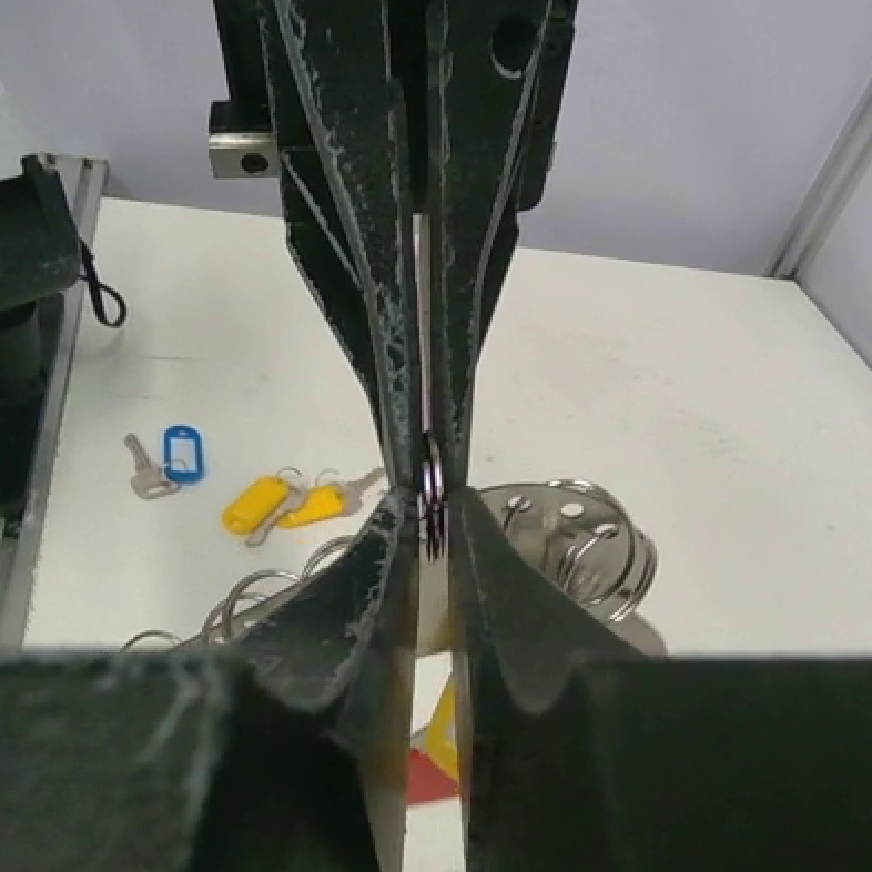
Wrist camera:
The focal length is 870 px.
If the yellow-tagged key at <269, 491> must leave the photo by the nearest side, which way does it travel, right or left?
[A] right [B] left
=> B
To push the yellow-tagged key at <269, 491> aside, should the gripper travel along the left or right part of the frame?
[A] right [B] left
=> B
